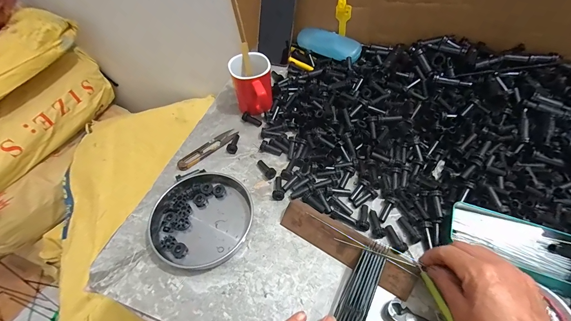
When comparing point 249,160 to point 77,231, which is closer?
point 249,160

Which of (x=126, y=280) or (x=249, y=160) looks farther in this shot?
(x=249, y=160)

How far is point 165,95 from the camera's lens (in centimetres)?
133.9

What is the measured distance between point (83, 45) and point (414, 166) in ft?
3.935

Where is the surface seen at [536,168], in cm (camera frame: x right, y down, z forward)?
(37.5, 1.2, 40.8)

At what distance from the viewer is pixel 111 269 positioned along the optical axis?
1.218ft

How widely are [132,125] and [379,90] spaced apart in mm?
782

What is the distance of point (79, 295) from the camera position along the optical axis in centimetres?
77.8

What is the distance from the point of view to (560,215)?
14.48 inches

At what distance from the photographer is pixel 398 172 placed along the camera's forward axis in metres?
0.428

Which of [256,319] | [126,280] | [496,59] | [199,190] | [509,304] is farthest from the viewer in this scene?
[496,59]

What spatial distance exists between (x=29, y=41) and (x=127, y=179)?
0.481 meters

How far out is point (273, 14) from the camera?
0.632 meters

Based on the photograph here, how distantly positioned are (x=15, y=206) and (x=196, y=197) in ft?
2.610

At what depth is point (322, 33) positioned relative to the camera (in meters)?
0.629

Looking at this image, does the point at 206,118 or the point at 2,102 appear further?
the point at 2,102

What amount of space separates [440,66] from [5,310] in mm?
1830

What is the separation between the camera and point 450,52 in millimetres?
511

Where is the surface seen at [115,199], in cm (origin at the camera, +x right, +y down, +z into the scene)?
(-54.5, 12.4, 87.2)

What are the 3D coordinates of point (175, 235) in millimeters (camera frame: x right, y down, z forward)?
(-163, 112, 404)

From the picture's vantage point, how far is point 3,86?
2.483 feet

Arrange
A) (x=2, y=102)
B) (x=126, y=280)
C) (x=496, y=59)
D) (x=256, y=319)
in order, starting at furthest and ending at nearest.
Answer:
(x=2, y=102) > (x=496, y=59) > (x=126, y=280) > (x=256, y=319)

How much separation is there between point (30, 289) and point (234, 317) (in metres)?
1.403
